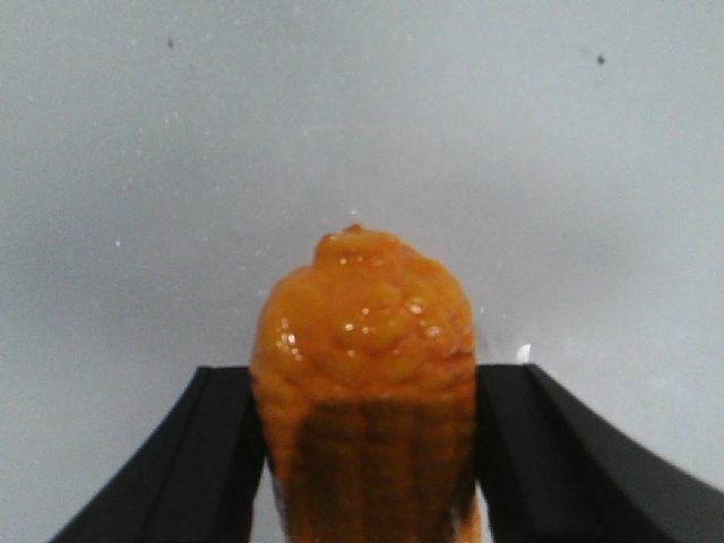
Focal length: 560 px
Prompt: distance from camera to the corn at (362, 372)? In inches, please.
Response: 3.7 inches

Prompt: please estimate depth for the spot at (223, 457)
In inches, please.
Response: 3.4 inches

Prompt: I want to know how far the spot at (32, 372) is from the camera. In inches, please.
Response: 5.8 inches

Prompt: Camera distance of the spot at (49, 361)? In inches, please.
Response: 5.8 inches

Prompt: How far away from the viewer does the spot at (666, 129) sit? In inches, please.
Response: 5.2 inches

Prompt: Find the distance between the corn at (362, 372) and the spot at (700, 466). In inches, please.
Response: 4.4 inches

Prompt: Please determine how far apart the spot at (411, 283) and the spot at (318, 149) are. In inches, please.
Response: 2.0 inches

